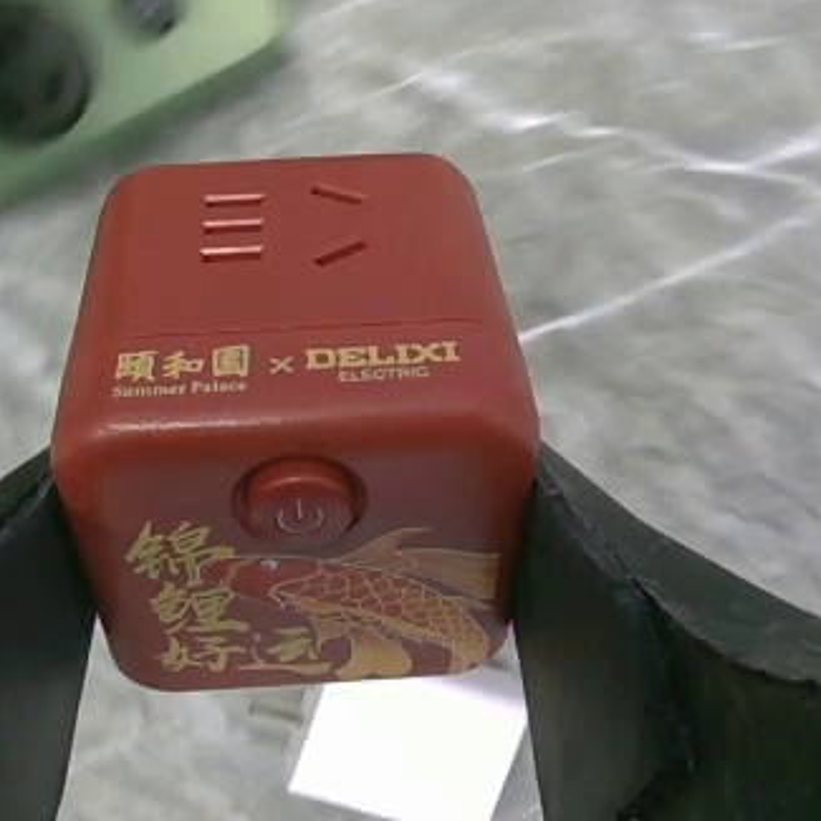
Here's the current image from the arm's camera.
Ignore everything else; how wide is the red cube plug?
In reality, the red cube plug is 5.3 cm wide.
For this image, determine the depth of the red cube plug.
The z-distance from the camera to the red cube plug is 11.1 cm.
